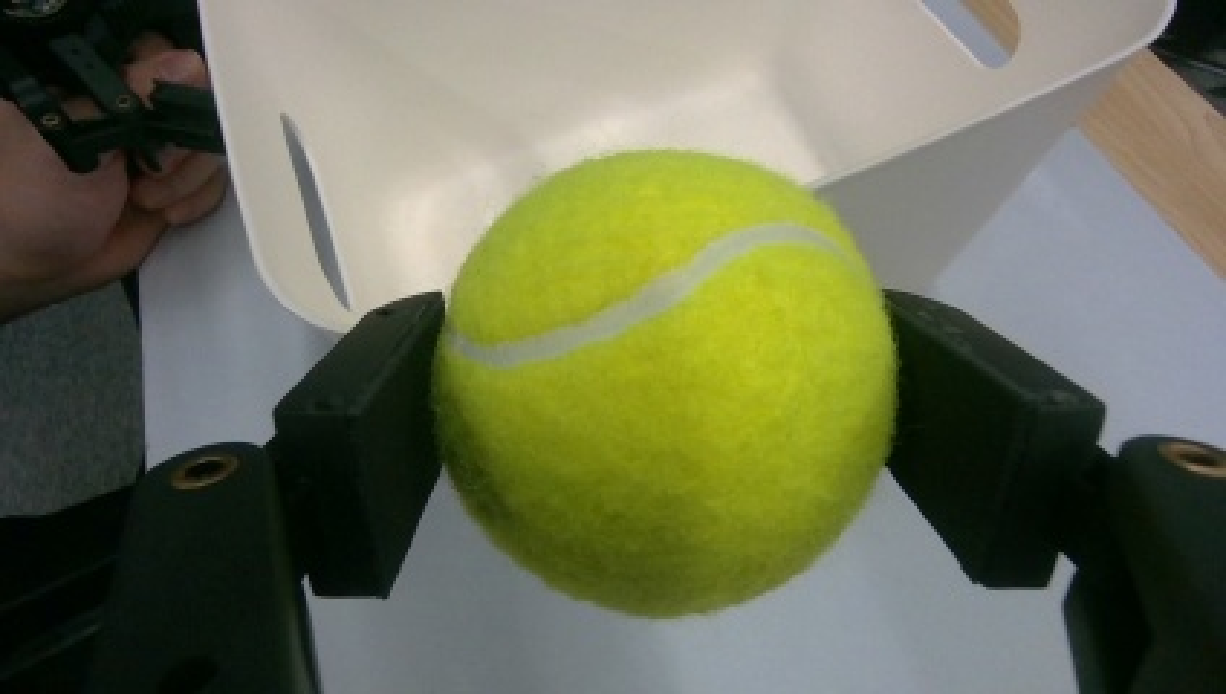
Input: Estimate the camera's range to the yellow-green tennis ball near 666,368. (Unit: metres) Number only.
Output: 0.072
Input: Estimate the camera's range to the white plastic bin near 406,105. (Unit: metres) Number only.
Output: 0.292
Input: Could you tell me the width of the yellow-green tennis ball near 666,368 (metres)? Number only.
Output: 0.063
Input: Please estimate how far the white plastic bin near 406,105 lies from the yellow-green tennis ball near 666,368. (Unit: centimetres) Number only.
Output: 26.8
